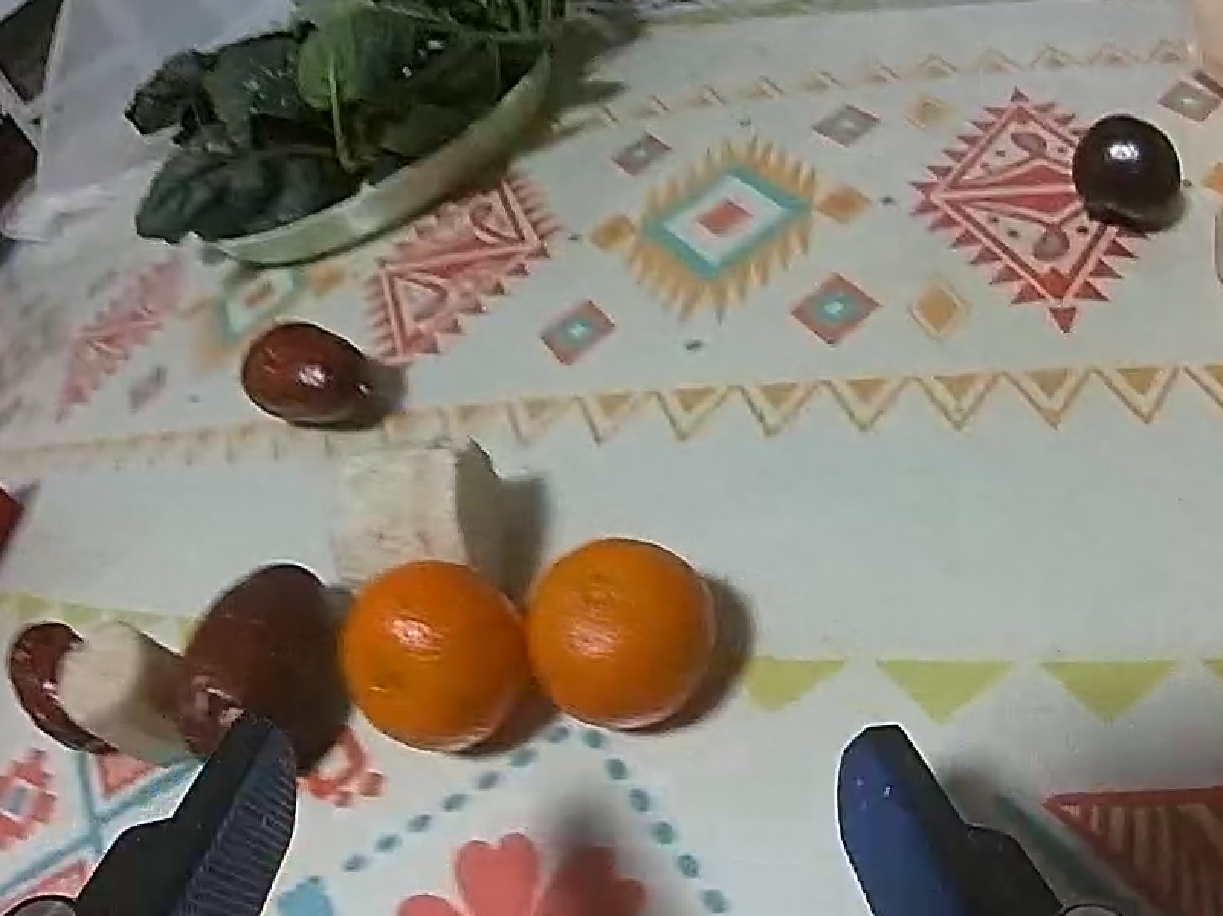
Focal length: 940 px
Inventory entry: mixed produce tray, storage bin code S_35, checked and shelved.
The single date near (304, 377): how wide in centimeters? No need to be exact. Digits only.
3
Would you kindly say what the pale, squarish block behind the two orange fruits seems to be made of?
The pale block seems to be made of wood.
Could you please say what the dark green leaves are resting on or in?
The dark green leaves are in a shallow, pale-rimmed dish.
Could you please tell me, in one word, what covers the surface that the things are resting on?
Tablecloth
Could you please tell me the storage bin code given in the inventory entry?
The storage bin code is S_35.
